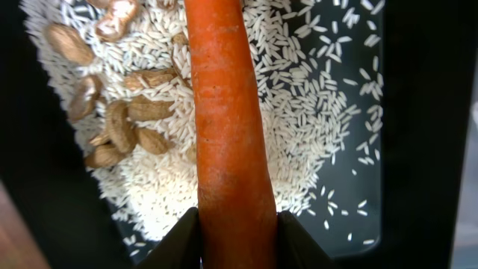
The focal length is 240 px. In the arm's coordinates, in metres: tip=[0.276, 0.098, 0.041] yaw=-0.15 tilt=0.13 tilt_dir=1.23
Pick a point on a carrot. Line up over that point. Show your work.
Carrot: pixel (237, 217)
Spot straight below the gripper: (237, 221)
Offset right in the picture ≈ 0.000 m
Offset up in the picture ≈ 0.012 m
Picture right, in the arm's axes = (cos(yaw), sin(yaw)) = (cos(-0.15), sin(-0.15)) = (0.989, -0.149)
Picture up, in the arm's axes = (-sin(yaw), cos(yaw)) = (0.149, 0.989)
Move = offset right × picture right + offset up × picture up = 0.000 × (0.989, -0.149) + 0.012 × (0.149, 0.989) = (0.002, 0.012) m
Goal = tip + move = (0.276, 0.098) + (0.002, 0.012) = (0.278, 0.110) m
Distance to move = √(0.002² + 0.012²) = 0.012 m
Lined up before moving (within 0.02 m)? 0.012 < 0.02, so yes
